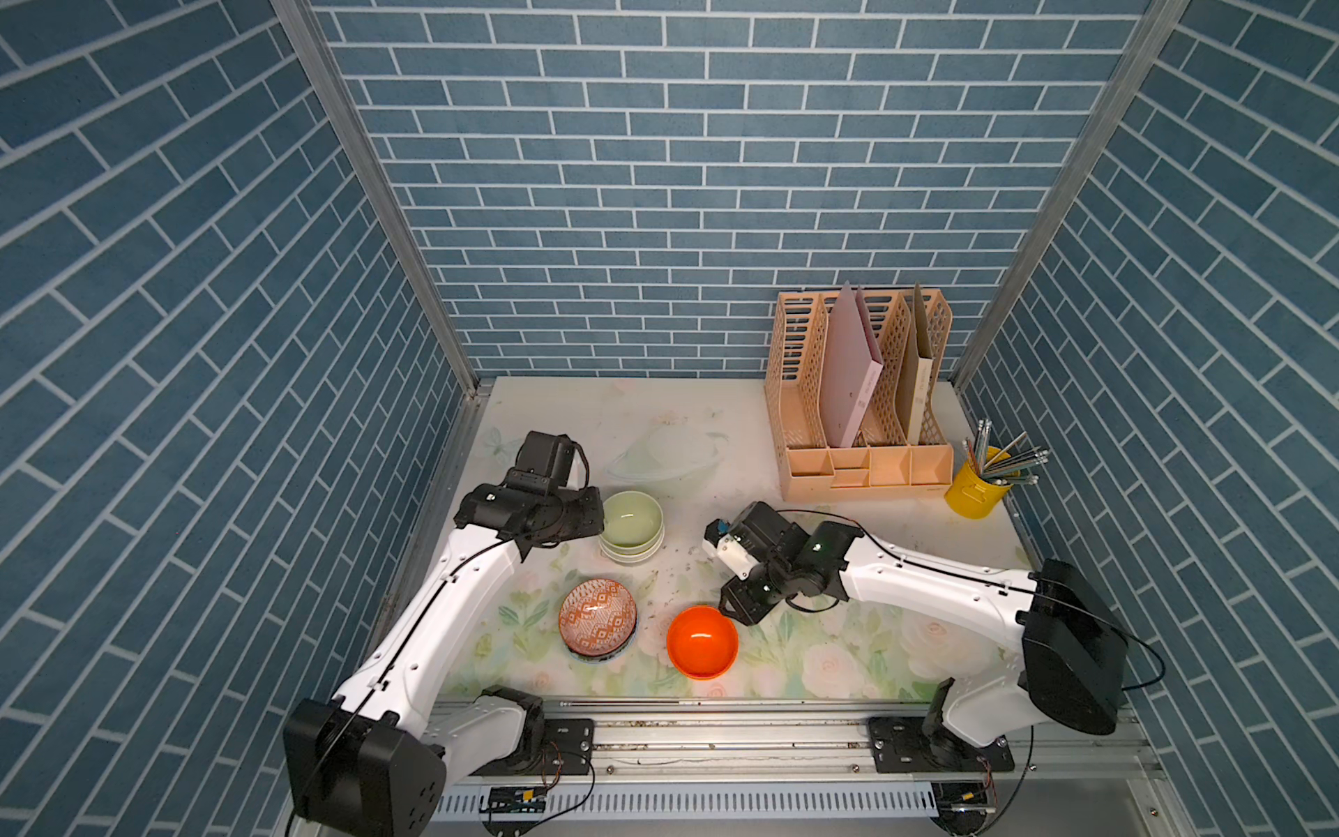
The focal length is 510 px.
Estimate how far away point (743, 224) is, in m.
0.964
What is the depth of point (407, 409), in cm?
101.4
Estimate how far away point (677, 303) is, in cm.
110.0
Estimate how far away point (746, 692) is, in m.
0.805
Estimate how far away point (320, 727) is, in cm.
38.2
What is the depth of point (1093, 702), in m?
0.424
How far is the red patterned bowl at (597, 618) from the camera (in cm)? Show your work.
Edges: (597, 578), (597, 658)
Physical span ~ 12.0 cm
Apparent span = 658 - 578 = 80 px
Depth = focal length * physical span / apparent span = 510 * 12.0 / 80 = 76.5 cm
